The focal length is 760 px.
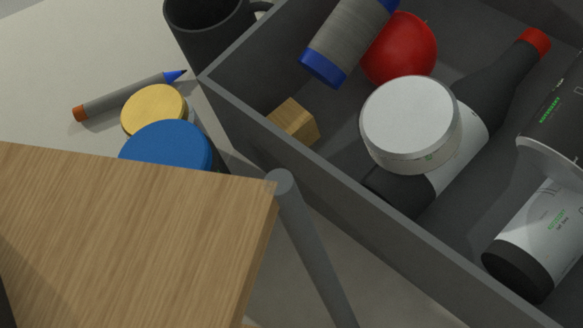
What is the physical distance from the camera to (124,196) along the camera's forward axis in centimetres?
42.7

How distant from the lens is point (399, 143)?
2.079 ft

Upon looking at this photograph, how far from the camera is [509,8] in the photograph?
0.789 metres

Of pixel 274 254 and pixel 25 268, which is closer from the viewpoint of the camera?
pixel 25 268

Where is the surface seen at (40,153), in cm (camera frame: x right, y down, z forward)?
(-15.1, -0.6, 45.8)

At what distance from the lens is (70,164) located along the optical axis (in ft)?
1.468

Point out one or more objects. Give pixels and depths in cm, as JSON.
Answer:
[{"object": "can", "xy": [411, 125], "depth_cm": 63.9}, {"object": "cube", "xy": [295, 122], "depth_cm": 74.5}, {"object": "marker", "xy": [121, 95], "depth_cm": 84.8}]

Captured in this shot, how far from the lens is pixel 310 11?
2.473 feet

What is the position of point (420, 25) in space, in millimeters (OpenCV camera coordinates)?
(122, -132, 729)

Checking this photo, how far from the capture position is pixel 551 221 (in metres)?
0.605

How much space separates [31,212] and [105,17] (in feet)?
1.822

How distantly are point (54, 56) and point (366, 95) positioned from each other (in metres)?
0.396

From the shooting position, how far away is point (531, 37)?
2.370 ft

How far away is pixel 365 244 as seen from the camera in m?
0.690

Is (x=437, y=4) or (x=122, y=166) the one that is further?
(x=437, y=4)

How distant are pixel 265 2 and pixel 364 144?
0.570 ft

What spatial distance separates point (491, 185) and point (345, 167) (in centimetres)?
14.0

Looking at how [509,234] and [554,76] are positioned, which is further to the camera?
[554,76]
